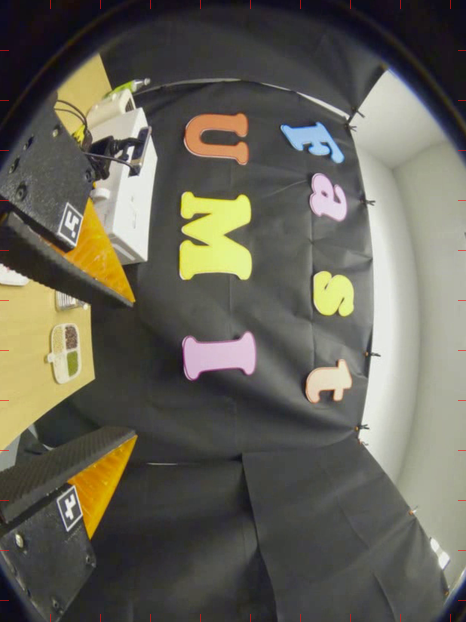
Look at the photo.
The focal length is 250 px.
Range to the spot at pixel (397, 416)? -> Approximately 54.6 inches.
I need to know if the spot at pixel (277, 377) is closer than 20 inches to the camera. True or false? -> false
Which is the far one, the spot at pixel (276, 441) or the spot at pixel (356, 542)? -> The spot at pixel (276, 441), I'd say.
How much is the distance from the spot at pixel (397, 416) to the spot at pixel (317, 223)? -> Roughly 64.4 inches in a straight line.
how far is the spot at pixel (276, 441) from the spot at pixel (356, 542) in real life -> The distance is about 24.3 inches.
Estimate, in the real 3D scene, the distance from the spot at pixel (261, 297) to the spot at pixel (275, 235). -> approx 10.5 inches
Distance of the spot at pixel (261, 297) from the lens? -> About 37.8 inches.
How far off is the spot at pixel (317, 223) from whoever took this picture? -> Looks like 39.0 inches.
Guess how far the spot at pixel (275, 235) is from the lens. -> 38.0 inches, roughly.
